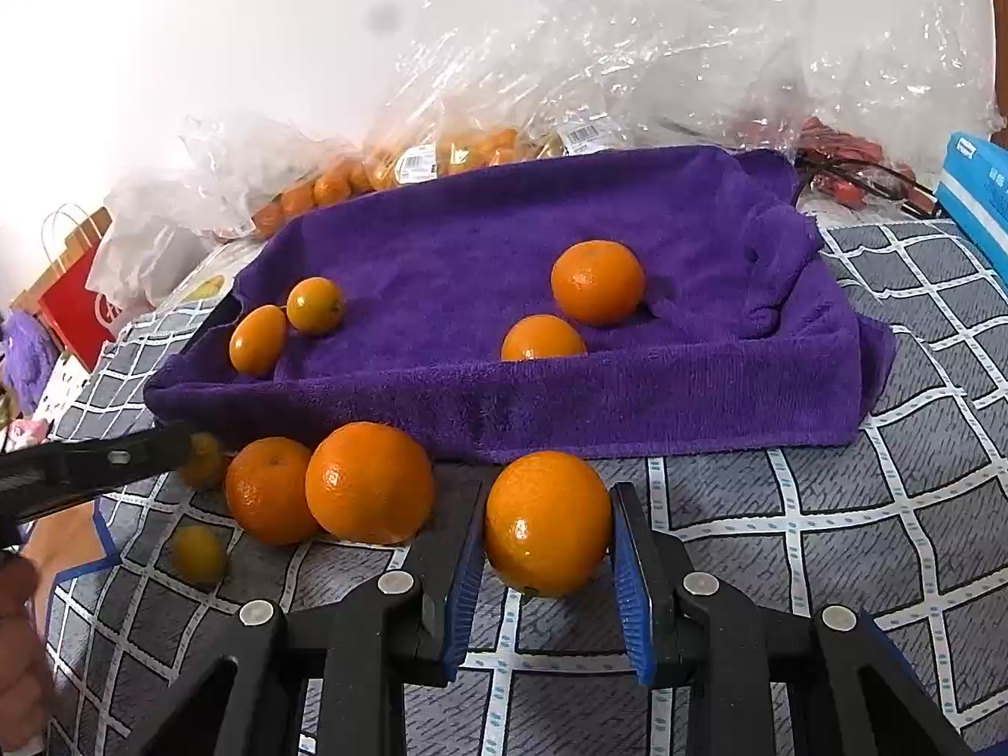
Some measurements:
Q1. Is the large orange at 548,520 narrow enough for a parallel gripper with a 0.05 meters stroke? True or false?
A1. true

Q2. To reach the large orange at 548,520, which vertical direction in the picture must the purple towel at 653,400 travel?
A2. down

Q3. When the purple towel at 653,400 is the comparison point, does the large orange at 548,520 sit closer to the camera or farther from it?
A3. closer

